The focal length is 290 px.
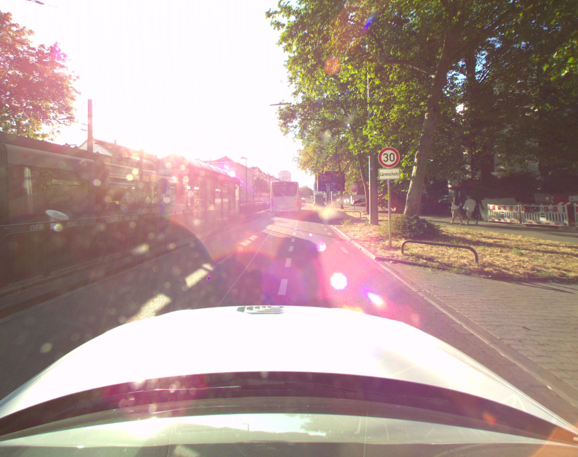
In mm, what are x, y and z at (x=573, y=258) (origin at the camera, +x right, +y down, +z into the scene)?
(6183, 580, 7250)

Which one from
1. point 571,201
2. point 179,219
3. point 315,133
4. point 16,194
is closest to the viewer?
point 16,194

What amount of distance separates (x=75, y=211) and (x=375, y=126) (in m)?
10.6

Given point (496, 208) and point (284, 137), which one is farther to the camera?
point (284, 137)

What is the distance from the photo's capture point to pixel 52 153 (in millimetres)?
7354

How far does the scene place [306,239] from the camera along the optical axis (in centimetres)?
1117

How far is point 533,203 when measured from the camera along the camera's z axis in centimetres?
1870

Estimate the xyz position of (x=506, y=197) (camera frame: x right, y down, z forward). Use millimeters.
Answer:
(13398, -2013, 19649)

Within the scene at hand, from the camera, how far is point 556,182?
1952 centimetres

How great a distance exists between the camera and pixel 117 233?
21.4 feet

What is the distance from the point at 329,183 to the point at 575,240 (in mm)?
31800

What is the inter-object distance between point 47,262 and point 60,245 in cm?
40

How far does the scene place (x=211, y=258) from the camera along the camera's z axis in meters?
7.24

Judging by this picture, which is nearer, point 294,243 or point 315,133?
point 294,243

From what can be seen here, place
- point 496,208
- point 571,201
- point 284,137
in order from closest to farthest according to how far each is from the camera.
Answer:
point 571,201, point 496,208, point 284,137

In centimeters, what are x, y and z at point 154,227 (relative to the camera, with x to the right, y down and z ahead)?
(-397, -2, 817)

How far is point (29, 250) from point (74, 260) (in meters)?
1.01

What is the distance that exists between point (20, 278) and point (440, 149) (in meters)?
20.9

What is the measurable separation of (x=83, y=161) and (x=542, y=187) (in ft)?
81.2

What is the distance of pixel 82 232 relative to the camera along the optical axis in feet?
17.8

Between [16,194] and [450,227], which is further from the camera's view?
[450,227]

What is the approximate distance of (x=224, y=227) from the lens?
1384 cm

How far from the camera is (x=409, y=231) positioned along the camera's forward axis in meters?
10.6
